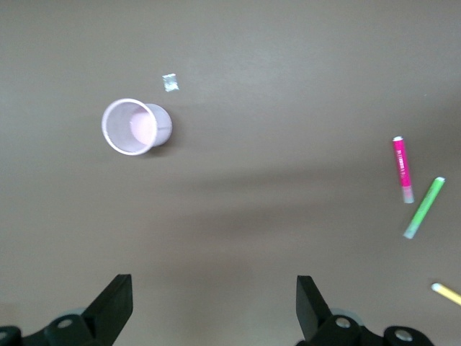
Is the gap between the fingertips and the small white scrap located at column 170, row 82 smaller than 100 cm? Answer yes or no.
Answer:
yes
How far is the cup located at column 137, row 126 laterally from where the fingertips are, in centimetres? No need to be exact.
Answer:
About 18 cm to the left, I think.
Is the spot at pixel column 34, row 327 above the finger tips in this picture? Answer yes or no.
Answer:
No.
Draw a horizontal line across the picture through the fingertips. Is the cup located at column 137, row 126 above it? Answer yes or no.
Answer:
Yes.
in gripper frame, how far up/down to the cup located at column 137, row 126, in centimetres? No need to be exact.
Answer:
It's 13 cm up.
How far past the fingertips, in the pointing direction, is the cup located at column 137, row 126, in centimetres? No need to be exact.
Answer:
Close to 39 cm.
